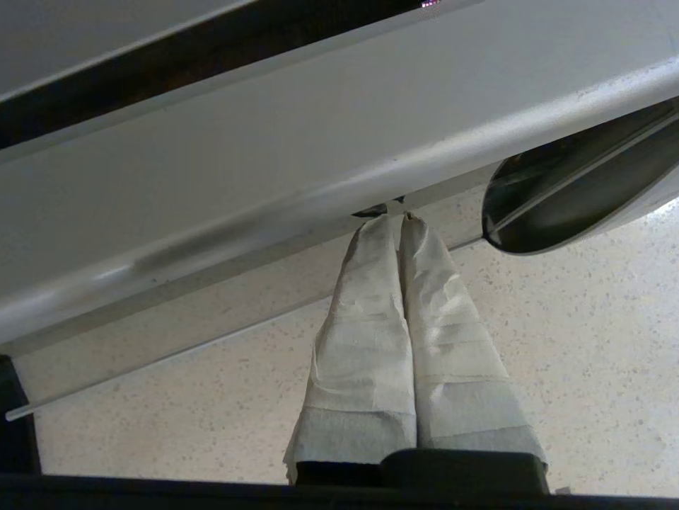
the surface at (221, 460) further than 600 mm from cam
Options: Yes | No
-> No
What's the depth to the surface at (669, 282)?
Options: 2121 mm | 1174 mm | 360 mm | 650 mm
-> 360 mm
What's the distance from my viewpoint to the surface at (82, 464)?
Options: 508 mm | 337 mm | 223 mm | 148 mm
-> 337 mm
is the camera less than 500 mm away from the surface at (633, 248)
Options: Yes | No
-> Yes
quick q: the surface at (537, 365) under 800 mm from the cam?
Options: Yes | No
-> Yes
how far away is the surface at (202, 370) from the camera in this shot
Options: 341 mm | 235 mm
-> 341 mm
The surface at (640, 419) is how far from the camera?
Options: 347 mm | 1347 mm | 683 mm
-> 347 mm
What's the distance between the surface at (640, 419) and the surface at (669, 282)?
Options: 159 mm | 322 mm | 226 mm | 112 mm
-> 112 mm
